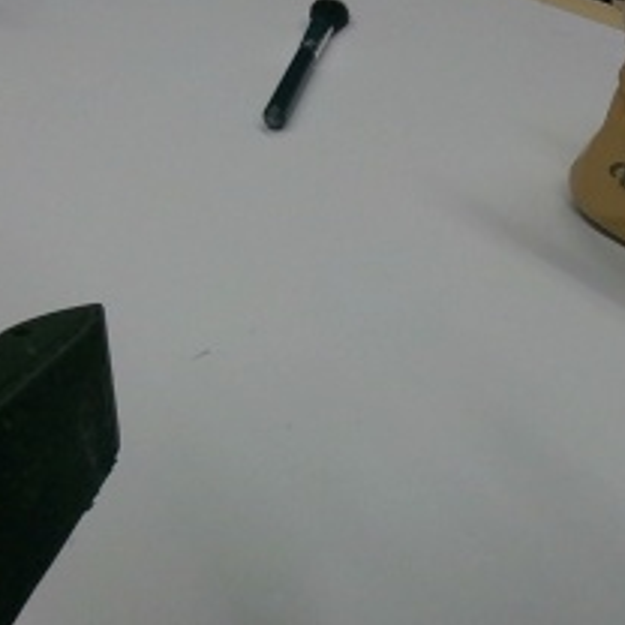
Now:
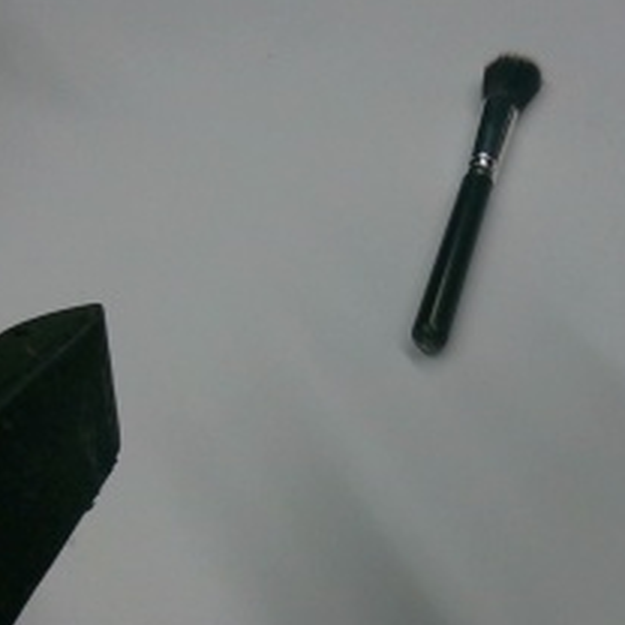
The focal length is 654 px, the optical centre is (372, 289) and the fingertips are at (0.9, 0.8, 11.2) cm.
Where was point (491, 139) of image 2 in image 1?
[313, 37]
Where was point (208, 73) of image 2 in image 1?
[115, 11]
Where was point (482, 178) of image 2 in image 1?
[307, 51]
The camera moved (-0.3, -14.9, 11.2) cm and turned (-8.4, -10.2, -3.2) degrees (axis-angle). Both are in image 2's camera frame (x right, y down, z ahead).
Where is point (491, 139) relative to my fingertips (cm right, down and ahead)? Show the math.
In image 1: (313, 37)
Lens distortion: small
With the camera's turn undone = (313, 37) rotated by (8.4, 10.2, 3.2) degrees = (448, -81)
Disparity in y = -81 - 139 = -220 px
Pixels from centre = -81 - 289 = -370 px
Depth = (focal length · move down - pixels from centre · move ahead) / disparity = (654 · (-14.9) - (-370) · 11.2) / (-220) = (-9744.6 - (-4144)) / (-220) = -5600.6 / (-220) = 25.5 cm
Right of the camera = (x - centre x) · depth / focal length = (491 - 372) · 25.5 / 654 = 4.6 cm
Down from the camera = (y - centre y) · depth / focal length = (139 - 289) · 25.5 / 654 = -5.8 cm
Offset = (right, down, depth) - fingertips = (4.6, -5.8, 25.5) - (0.9, 0.8, 11.2) = (3.7, -6.6, 14.3) cm
Between the fingers? no
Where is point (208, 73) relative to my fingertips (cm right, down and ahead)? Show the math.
In image 1: (115, 11)
Lens distortion: small
With the camera's turn undone = (115, 11) rotated by (8.4, 10.2, 3.2) degrees = (246, -104)
Disparity in y = -104 - 73 = -177 px
Pixels from centre = -104 - 289 = -393 px
Depth = (focal length · move down - pixels from centre · move ahead) / disparity = (654 · (-14.9) - (-393) · 11.2) / (-177) = (-9744.6 - (-4401.6)) / (-177) = -5343 / (-177) = 30.2 cm
Right of the camera = (x - centre x) · depth / focal length = (208 - 372) · 30.2 / 654 = -7.6 cm
Down from the camera = (y - centre y) · depth / focal length = (73 - 289) · 30.2 / 654 = -10.0 cm
Offset = (right, down, depth) - fingertips = (-7.6, -10.0, 30.2) - (0.9, 0.8, 11.2) = (-8.5, -10.8, 19.0) cm
Between the fingers? no
